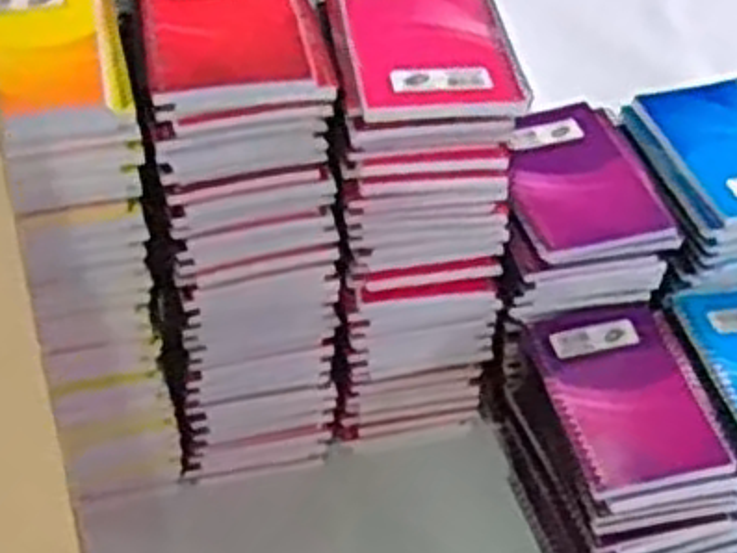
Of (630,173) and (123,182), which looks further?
(630,173)

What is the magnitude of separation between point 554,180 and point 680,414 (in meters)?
0.160

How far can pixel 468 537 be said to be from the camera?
2.442 feet

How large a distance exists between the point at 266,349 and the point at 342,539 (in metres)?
0.129

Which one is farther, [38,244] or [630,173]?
[630,173]

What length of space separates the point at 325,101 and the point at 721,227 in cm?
26.0

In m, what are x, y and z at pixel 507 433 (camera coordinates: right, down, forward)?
(0.092, 0.104, 0.777)

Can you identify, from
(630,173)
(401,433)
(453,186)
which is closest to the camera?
(453,186)

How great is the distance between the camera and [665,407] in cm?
67.0

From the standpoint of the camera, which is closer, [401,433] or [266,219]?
[266,219]

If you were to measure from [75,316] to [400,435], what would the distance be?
0.249 metres

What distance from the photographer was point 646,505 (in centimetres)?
63.5

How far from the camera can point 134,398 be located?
69.8 cm

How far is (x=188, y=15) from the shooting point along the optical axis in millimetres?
676

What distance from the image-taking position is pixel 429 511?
2.477ft

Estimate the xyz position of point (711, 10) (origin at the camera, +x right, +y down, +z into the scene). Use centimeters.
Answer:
(34.9, -27.1, 119.9)

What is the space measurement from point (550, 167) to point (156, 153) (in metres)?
0.250

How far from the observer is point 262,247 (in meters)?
0.668

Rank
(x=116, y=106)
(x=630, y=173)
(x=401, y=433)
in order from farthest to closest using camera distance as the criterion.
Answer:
(x=401, y=433), (x=630, y=173), (x=116, y=106)

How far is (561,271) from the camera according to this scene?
69.2cm

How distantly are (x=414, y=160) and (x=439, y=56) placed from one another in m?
0.056

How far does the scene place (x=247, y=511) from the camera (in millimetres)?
763

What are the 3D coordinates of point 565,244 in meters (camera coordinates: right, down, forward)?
(0.115, -0.019, 0.691)
